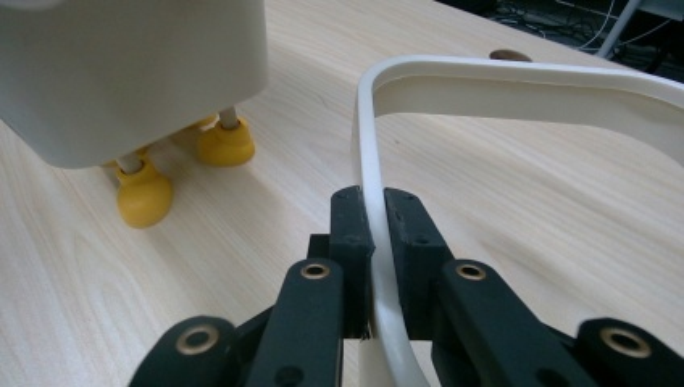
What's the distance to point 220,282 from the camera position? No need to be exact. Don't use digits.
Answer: twenty-two centimetres
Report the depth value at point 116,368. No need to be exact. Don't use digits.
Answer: eighteen centimetres
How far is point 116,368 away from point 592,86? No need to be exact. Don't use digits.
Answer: twenty-nine centimetres
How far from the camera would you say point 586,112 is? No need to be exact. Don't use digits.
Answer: nineteen centimetres
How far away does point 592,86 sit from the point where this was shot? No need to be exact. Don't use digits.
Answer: eighteen centimetres
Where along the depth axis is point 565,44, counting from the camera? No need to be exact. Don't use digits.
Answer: one hundred eighty centimetres
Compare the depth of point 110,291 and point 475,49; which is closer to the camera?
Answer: point 110,291
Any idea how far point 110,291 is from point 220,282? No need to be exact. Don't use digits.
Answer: seven centimetres
